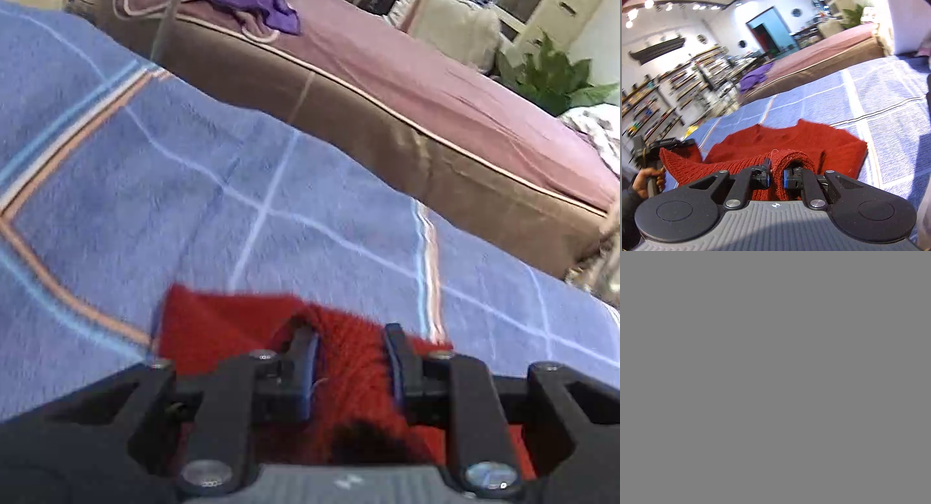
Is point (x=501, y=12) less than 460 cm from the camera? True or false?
true

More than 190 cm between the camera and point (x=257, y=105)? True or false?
false

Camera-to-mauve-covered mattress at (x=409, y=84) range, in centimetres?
86.9 cm

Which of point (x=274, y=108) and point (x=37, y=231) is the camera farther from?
point (x=274, y=108)

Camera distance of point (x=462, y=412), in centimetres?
8.0 cm

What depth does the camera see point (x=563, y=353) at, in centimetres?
43.1 cm

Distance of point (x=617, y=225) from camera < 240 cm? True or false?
true

